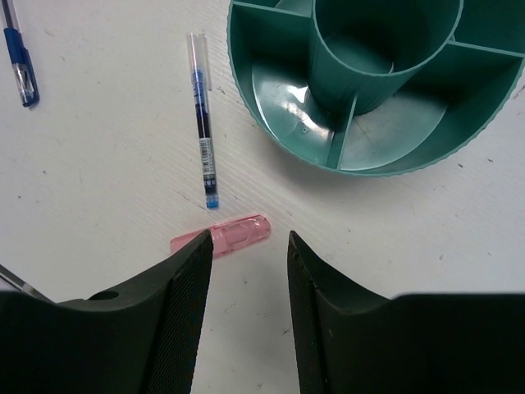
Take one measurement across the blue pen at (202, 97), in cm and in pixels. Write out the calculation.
True span ≈ 14.3 cm
Edge pixels: (196, 34), (214, 207)
Apparent span = √((214 − 196)² + (207 − 34)²) = 174 px
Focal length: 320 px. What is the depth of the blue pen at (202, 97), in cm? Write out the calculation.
Distance = focal length × true span ÷ apparent span = 320 × 14.3 ÷ 174 = 26.3 cm
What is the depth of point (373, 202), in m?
0.26
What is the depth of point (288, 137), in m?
0.24
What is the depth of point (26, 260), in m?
0.30
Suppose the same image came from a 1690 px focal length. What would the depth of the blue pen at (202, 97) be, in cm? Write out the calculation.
Distance = focal length × true span ÷ apparent span = 1690 × 14.3 ÷ 174 = 138.9 cm
